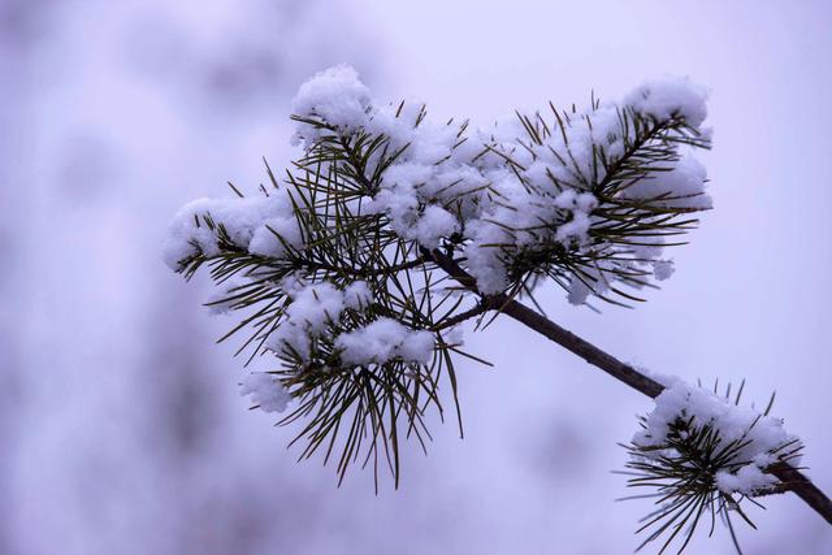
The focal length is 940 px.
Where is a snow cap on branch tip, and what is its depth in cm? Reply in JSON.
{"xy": [670, 99], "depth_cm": 35.3}
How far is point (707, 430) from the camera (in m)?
0.44
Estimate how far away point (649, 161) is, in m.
0.38
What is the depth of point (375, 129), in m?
0.44
